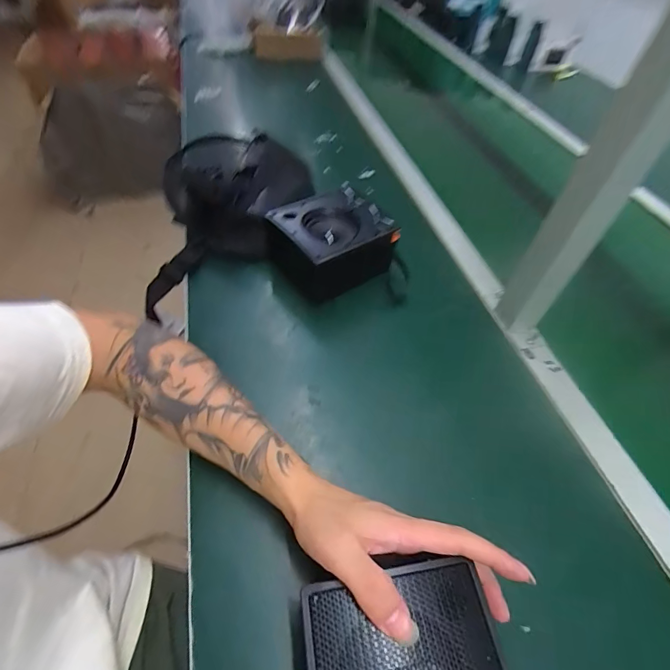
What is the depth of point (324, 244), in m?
0.482
